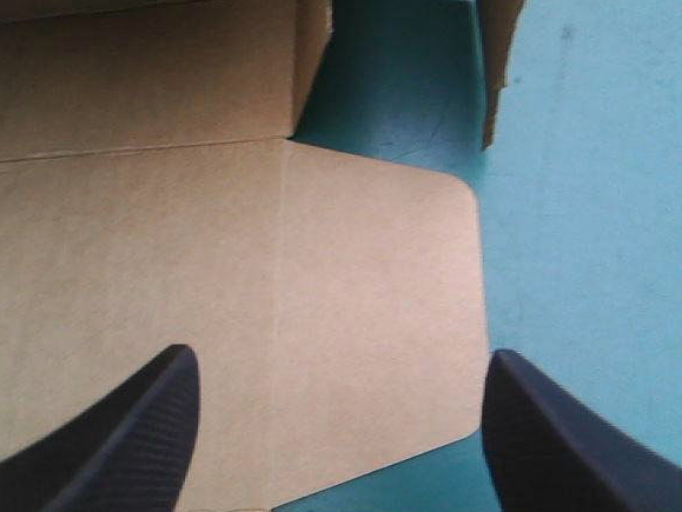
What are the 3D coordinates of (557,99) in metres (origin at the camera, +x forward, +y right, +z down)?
(0.294, 0.109, -0.079)

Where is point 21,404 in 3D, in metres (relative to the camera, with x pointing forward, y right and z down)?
(0.286, -0.155, 0.072)

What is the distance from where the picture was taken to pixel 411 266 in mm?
280

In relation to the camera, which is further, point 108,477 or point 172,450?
point 172,450

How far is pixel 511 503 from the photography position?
0.107 metres

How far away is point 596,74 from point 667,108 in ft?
0.121

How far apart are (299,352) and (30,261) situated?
153 millimetres

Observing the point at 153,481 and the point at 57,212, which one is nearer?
the point at 153,481

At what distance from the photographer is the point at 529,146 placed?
0.949 ft

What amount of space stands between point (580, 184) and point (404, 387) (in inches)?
5.03

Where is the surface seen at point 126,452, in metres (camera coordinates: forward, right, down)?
(0.086, -0.031, 0.029)

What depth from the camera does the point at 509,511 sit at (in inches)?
4.28

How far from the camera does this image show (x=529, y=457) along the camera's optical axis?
0.325ft

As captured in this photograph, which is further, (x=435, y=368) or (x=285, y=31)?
(x=285, y=31)

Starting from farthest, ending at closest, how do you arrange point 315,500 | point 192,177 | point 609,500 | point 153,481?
point 192,177 > point 315,500 > point 153,481 > point 609,500

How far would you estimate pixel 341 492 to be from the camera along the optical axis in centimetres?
25.5

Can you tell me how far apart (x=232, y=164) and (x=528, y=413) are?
0.787 ft

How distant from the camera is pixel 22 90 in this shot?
1.117 feet

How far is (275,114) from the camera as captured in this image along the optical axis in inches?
12.35

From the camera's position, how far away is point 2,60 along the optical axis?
0.349 m

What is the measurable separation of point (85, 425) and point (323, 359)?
0.190 metres

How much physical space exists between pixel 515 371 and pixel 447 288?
0.550 ft

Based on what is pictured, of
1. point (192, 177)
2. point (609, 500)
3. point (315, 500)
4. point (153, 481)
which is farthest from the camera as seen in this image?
point (192, 177)
